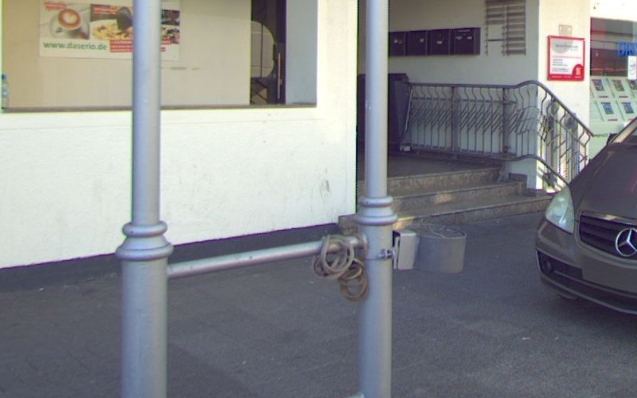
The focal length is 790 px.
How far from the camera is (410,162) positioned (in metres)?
9.35

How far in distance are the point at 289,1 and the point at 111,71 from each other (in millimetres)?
1970

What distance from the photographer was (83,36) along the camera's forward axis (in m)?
7.79

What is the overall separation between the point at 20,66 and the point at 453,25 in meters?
4.98

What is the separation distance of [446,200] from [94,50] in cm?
379

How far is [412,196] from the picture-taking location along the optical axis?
8008 mm

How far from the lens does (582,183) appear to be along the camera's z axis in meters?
4.93

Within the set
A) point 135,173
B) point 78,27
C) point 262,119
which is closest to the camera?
point 135,173

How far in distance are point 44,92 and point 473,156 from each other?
4.87 m

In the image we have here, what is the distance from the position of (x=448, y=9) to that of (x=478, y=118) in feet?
4.81

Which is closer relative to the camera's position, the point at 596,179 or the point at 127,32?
the point at 596,179

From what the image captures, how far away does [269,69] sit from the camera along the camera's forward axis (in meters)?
9.09

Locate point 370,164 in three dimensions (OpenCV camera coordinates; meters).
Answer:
(0.60, -0.38, 9.13)

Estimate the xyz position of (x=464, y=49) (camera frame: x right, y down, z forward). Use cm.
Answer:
(180, -176, 948)

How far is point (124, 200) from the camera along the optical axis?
6.15 metres

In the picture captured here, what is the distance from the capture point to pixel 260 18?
888 cm

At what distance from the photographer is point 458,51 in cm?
970

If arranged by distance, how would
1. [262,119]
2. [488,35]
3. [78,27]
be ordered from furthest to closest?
[488,35] > [78,27] > [262,119]

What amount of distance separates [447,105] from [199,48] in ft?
10.8

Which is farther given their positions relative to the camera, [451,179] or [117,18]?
[451,179]

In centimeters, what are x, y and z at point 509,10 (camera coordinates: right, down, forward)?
(223, -210, 888)

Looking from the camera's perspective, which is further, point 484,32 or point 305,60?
point 484,32

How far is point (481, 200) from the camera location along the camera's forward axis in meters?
8.38
